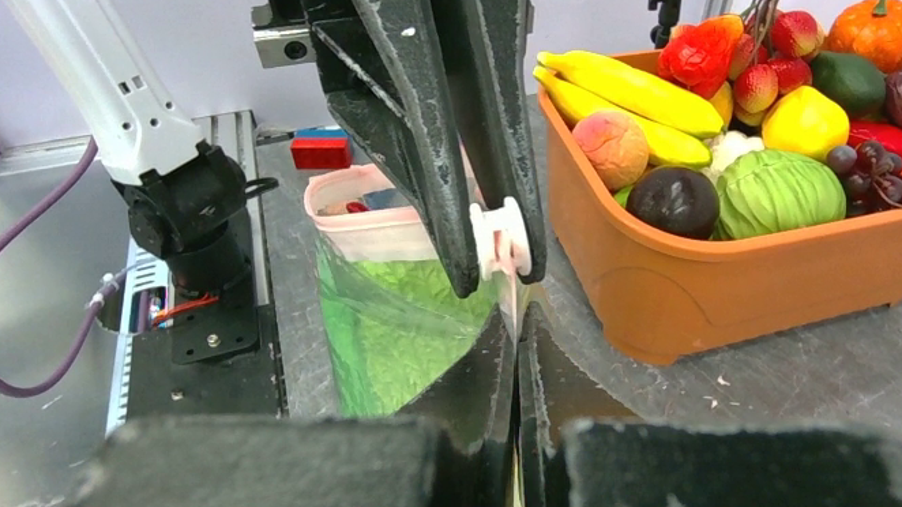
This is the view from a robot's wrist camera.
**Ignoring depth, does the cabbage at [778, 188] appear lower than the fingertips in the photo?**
Nope

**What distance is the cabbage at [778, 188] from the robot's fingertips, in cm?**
31.5

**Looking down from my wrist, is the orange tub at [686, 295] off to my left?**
Nope

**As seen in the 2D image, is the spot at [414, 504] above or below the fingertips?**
Below

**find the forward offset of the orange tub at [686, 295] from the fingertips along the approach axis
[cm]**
16.3

